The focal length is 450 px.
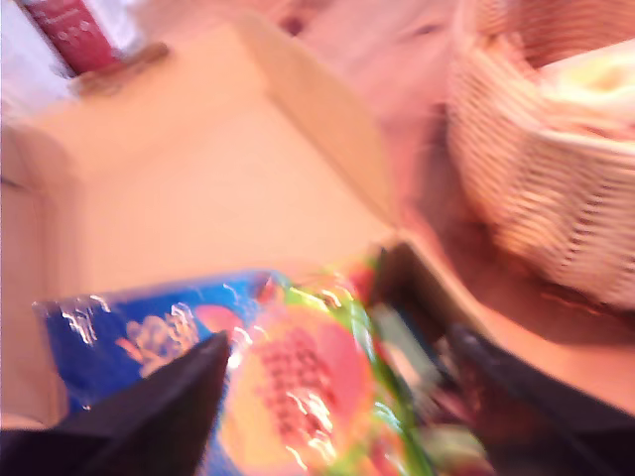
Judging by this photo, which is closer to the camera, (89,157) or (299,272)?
(299,272)

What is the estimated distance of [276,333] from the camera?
195 millimetres

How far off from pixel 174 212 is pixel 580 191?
224 mm

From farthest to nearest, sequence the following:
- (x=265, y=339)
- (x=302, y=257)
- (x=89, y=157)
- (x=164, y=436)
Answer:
(x=89, y=157)
(x=302, y=257)
(x=265, y=339)
(x=164, y=436)

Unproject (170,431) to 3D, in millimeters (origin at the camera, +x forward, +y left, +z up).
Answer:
(95, 32, -40)

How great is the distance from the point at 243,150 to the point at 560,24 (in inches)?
9.24

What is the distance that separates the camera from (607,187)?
7.31 inches

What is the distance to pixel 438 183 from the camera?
322 millimetres

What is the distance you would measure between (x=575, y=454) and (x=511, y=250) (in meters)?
0.21

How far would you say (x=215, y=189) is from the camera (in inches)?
11.24

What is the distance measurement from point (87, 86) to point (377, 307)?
0.965 feet

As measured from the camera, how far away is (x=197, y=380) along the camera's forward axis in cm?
10.6

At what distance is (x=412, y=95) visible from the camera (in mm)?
374

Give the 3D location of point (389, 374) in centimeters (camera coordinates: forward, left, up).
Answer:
(19.2, -2.8, -5.6)

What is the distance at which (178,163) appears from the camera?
0.32 metres

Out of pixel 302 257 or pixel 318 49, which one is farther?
pixel 318 49

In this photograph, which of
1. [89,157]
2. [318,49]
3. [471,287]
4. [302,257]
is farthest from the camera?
[318,49]

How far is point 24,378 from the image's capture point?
0.681ft

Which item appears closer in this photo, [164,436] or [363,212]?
[164,436]

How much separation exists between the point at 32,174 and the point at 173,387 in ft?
0.93

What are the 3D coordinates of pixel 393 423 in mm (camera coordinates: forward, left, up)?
(186, -29, -75)

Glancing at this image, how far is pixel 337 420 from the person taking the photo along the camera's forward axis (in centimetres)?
18.2

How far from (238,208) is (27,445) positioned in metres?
0.22
